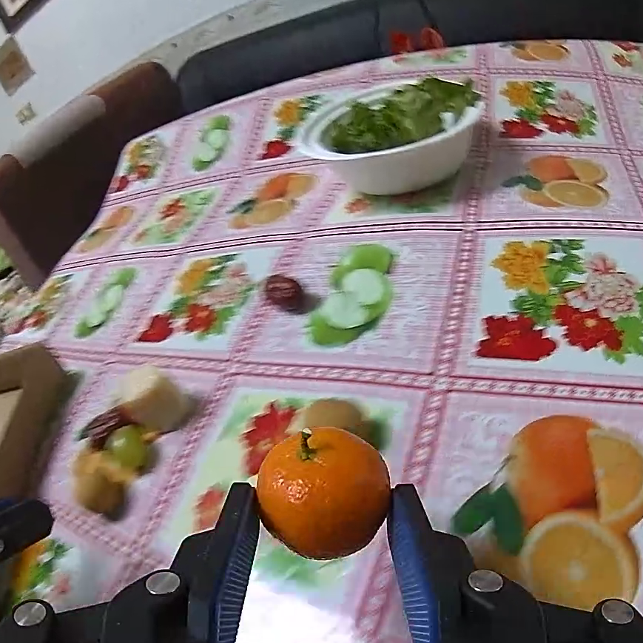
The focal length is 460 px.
What's the distance from my viewpoint to the orange round fruit at pixel (322, 482) in metres? No need to be exact. Just the number. 0.11
The orange round fruit at pixel (322, 482) — how wide is it in reality in metres? No need to be exact. Just the number. 0.03
